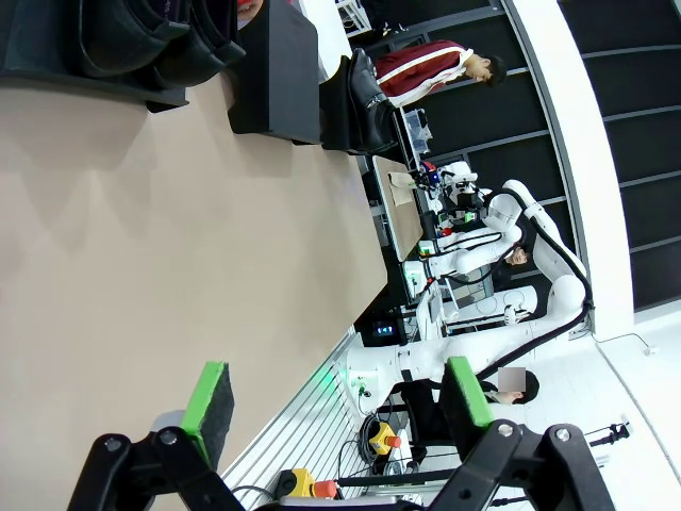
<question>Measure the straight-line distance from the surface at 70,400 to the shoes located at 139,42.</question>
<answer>Around 0.9ft.</answer>
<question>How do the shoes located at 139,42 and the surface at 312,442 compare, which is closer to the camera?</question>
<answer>The shoes located at 139,42.</answer>
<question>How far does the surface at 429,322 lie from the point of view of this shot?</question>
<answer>Around 8.3ft.</answer>
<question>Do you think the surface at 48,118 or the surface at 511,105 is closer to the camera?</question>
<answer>The surface at 48,118.</answer>
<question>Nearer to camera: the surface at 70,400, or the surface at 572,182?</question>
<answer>The surface at 70,400.</answer>
